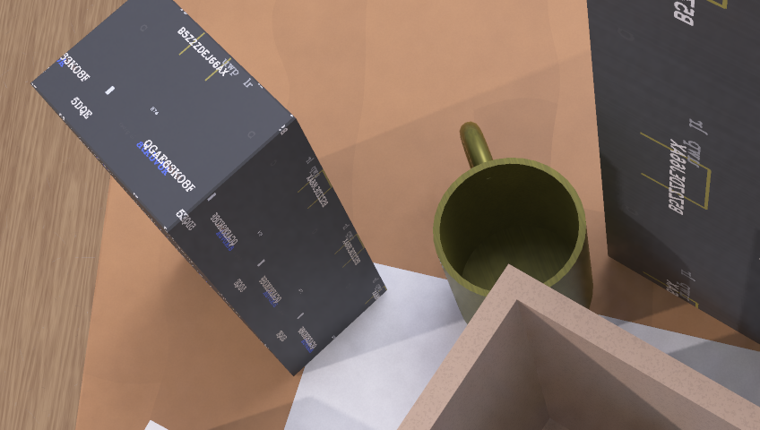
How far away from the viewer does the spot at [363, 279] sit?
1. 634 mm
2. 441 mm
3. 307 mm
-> 1.
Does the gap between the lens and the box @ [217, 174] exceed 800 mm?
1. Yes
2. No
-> 2.
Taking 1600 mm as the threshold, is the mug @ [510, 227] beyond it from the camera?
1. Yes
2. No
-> 2.
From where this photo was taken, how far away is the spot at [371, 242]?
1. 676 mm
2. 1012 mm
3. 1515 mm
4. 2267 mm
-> 1.
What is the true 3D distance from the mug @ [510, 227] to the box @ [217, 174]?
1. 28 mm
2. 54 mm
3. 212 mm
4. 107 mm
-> 3.
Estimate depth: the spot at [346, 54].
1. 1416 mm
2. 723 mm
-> 2.
